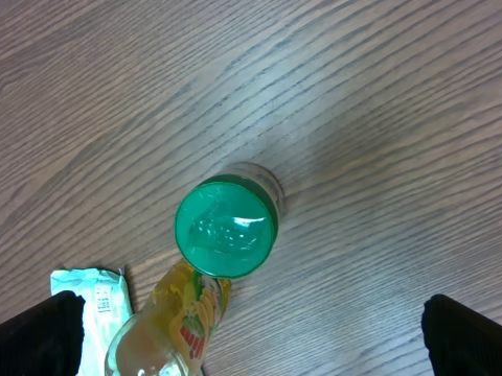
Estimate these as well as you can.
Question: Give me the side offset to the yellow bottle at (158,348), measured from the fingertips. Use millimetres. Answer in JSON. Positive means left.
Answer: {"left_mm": 64}

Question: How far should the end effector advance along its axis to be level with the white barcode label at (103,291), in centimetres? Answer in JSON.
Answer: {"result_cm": 16.7}

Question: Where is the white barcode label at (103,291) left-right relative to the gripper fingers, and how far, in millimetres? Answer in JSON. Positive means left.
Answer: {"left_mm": 145}

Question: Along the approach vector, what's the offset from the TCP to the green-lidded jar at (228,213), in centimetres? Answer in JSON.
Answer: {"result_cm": 11.3}

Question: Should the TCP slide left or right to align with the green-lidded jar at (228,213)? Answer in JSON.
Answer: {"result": "left"}

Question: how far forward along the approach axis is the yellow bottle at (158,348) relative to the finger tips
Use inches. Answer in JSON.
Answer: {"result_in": 3.0}

